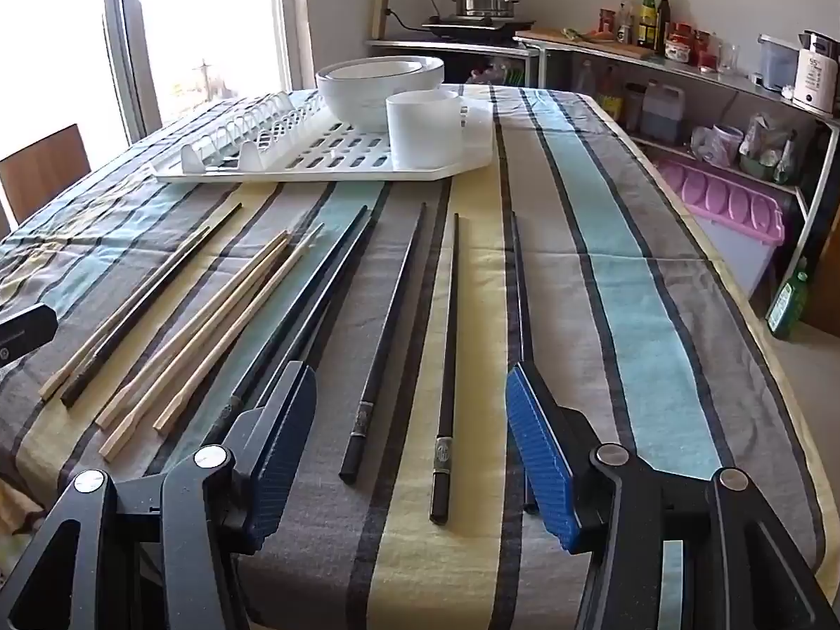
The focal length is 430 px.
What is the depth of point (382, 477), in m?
0.163
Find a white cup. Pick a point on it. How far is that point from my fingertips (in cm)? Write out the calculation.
Where the fingertips would meet: at (411, 382), depth ≈ 12.9 cm
White cup: at (424, 119), depth ≈ 36.1 cm
Forward = object depth - fingertip depth = 36.1 - 12.9 = 23.2 cm
Right of the fingertips ≈ 1.4 cm
Down from the fingertips ≈ -16.1 cm
Straight-line distance = √(forward² + right² + down²) = √(23.2² + 1.4² + (-16.1)²) = 28.3 cm
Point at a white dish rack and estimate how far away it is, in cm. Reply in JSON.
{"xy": [288, 138], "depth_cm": 46.7}
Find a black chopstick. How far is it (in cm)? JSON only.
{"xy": [354, 453], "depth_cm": 16.9}
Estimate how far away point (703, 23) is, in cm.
115.6
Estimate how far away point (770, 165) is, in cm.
111.6
